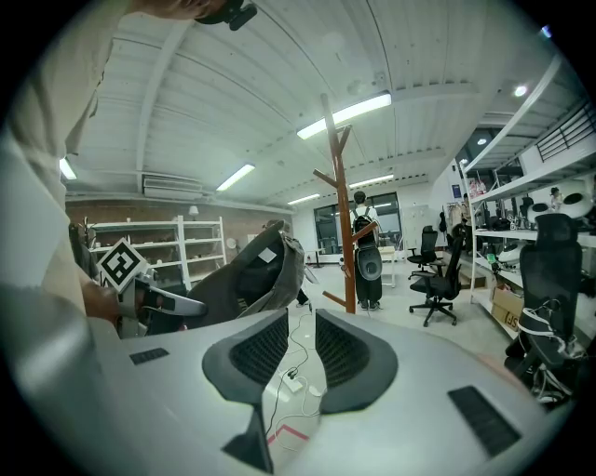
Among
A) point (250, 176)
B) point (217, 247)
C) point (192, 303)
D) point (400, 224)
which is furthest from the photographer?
point (400, 224)

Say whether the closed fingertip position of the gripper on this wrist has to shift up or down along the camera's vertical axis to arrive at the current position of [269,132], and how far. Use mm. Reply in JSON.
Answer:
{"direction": "up", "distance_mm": 1760}

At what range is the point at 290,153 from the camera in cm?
253.0

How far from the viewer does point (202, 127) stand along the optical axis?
1.418 metres

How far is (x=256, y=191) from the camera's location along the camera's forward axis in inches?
165.75

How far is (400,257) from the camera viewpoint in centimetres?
418.9

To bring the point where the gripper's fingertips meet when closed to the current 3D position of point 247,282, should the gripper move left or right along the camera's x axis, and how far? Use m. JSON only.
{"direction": "left", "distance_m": 0.093}

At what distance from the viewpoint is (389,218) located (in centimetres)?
461.2

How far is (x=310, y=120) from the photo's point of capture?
168.3cm

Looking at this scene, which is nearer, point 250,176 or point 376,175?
point 250,176

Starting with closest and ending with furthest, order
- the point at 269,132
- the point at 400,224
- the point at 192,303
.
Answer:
the point at 192,303, the point at 269,132, the point at 400,224

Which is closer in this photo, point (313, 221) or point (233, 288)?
point (233, 288)

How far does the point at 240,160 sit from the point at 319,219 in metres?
3.635

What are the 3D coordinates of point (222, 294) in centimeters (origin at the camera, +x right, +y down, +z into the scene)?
(-13.9, 9.3, 21.3)

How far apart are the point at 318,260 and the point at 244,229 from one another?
325.9 centimetres

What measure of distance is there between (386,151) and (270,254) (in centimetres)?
355.7

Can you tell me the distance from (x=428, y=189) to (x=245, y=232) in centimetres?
636.0

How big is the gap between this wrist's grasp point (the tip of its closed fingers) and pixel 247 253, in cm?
18.8

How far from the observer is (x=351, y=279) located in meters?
0.401

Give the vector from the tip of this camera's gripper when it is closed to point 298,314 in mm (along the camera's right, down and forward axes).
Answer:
(-60, 1158, 2016)

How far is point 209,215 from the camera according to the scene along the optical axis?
3.533m

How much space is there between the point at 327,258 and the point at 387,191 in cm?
351.0

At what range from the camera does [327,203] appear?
5241 millimetres

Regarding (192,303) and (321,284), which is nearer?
(192,303)

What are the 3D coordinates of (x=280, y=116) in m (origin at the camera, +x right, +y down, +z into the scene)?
(-0.305, -1.737, 1.561)

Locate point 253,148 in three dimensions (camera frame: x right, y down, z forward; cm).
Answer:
(-87.5, -166.2, 216.5)

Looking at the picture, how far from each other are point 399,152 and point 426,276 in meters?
2.870
